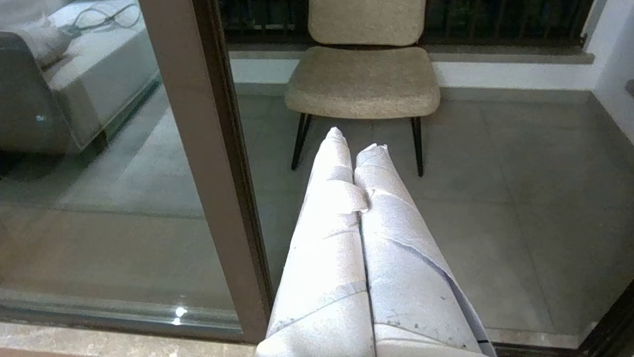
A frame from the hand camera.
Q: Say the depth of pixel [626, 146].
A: 1.86 metres
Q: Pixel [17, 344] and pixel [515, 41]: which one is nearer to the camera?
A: pixel [17, 344]
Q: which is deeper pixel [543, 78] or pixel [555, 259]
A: pixel [543, 78]
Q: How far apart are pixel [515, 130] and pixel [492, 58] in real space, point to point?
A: 0.42 metres
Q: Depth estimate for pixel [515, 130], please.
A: 2.07 metres
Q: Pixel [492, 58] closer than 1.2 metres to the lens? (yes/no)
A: no
